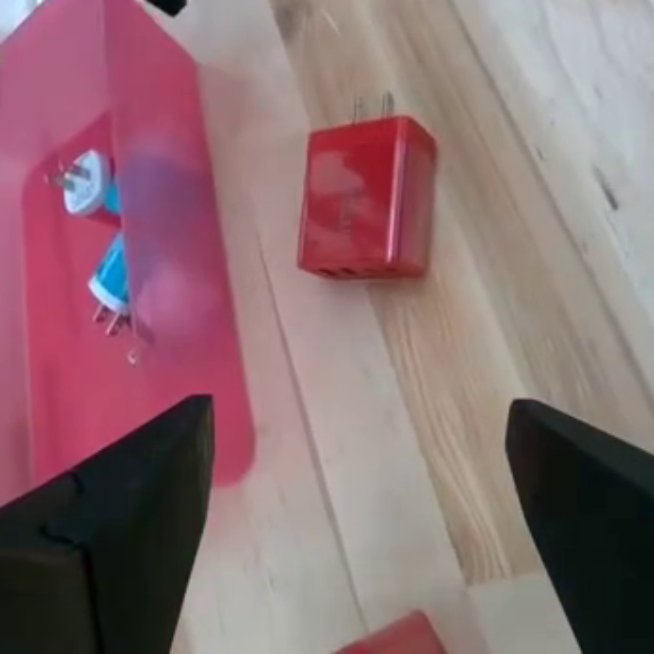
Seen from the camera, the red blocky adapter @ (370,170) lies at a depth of 0.231 m.
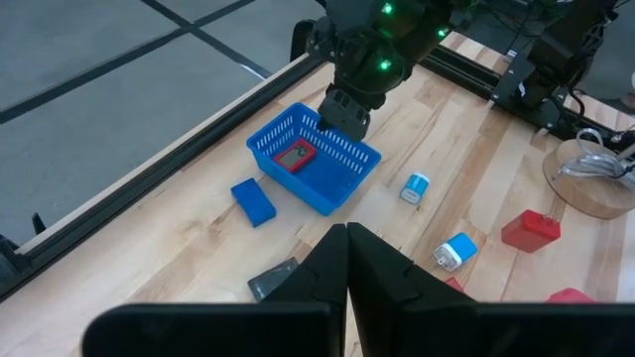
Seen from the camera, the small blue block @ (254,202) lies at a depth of 0.417 m.
